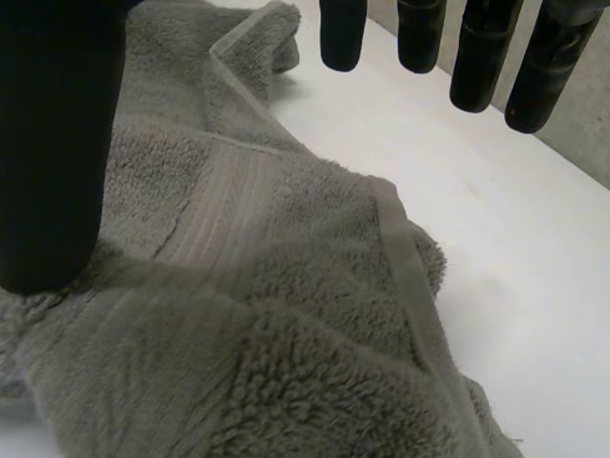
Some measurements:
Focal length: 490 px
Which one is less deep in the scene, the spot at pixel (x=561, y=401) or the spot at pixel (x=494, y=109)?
The spot at pixel (x=561, y=401).

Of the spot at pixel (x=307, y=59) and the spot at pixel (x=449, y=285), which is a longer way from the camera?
The spot at pixel (x=307, y=59).

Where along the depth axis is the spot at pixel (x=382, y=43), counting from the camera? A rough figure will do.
65cm.

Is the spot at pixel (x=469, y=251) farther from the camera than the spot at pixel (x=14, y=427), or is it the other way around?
The spot at pixel (x=469, y=251).

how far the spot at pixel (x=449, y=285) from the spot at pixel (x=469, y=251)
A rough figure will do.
4cm.

